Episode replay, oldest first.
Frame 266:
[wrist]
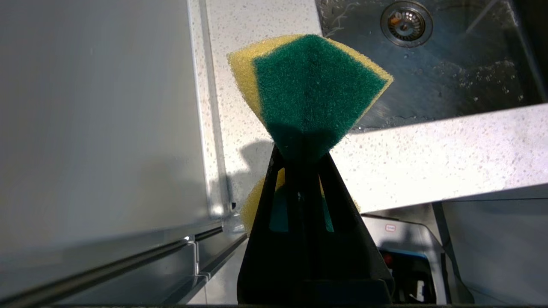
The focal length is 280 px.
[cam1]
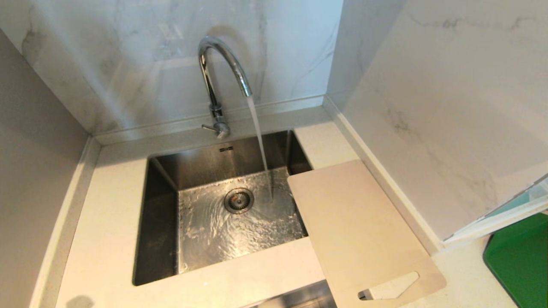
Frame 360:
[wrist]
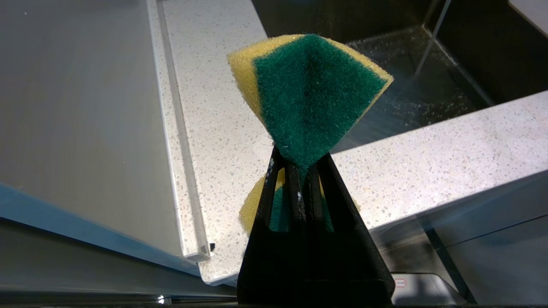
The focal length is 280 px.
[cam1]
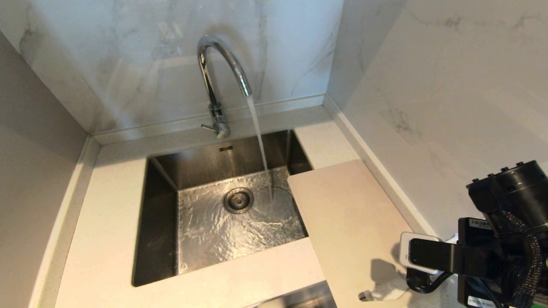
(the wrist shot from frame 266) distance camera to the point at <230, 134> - 352 mm
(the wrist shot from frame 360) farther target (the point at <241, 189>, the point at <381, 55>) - the point at <381, 55>
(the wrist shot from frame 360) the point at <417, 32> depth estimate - 687 mm
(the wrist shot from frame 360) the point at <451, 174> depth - 322 mm
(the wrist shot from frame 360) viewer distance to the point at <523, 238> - 678 mm
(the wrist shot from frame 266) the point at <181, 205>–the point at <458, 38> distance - 653 mm
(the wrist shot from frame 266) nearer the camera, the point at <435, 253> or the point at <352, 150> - the point at <352, 150>
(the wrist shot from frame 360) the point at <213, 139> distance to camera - 355 mm
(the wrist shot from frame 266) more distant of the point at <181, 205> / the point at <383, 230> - the point at <383, 230>
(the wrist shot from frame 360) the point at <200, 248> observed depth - 267 mm
